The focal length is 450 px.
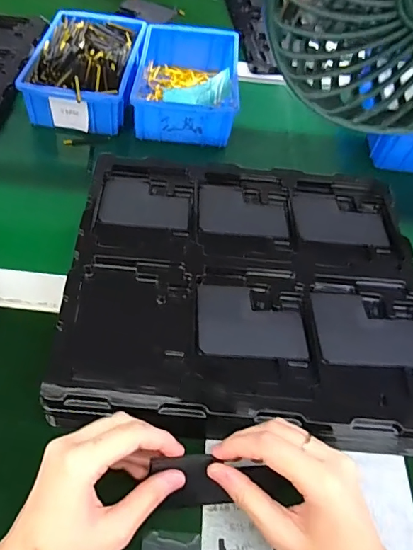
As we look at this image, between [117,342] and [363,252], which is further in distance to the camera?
[363,252]

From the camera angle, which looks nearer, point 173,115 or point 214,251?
point 214,251

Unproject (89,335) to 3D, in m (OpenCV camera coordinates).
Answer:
(-0.098, 0.049, 0.362)

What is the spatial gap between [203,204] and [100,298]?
15.4cm

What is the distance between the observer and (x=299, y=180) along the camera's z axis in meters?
0.50

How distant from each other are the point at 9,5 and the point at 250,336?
86.2cm

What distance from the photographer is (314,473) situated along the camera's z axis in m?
0.27

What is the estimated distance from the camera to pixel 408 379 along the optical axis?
1.240 feet

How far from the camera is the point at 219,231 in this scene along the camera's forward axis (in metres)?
0.45

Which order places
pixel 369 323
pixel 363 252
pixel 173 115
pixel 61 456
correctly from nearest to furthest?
pixel 61 456
pixel 369 323
pixel 363 252
pixel 173 115

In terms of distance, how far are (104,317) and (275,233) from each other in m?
0.19

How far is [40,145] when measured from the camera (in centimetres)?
59.4

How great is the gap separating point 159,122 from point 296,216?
22.2cm

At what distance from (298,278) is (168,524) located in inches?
9.01

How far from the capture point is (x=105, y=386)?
1.097 feet

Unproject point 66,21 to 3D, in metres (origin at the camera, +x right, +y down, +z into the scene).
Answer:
(-0.206, -0.373, 0.623)

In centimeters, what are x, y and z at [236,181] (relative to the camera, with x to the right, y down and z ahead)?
(3.1, -10.3, 49.0)

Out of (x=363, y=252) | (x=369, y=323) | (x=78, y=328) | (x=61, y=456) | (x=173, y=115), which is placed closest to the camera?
(x=61, y=456)

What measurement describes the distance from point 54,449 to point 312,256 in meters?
0.28

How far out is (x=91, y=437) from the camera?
27.2 cm

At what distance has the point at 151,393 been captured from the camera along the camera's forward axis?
1.104ft

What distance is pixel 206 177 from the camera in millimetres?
484

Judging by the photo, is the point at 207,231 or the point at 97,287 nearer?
the point at 97,287
